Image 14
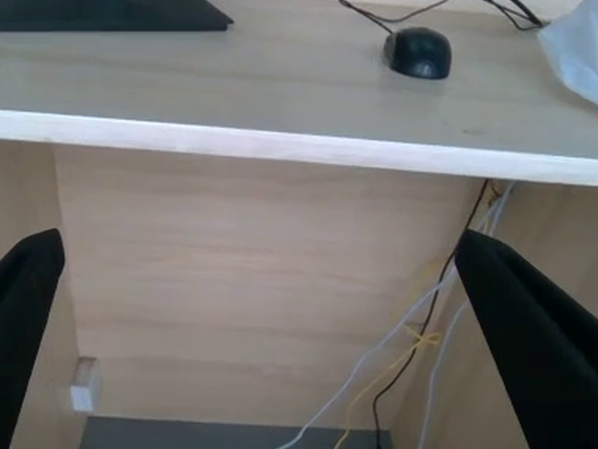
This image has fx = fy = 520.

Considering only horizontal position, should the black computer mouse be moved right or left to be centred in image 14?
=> left
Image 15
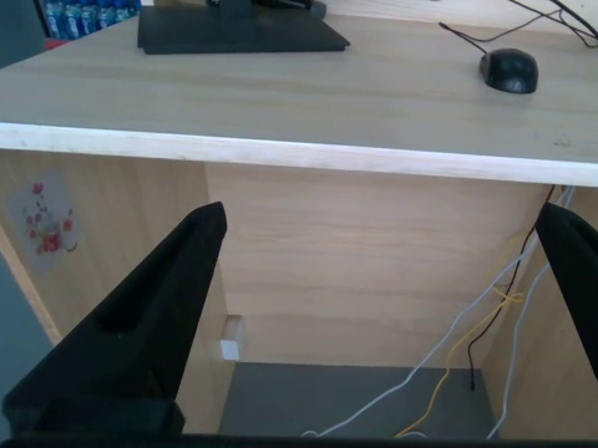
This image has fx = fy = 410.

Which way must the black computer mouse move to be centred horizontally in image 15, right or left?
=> left
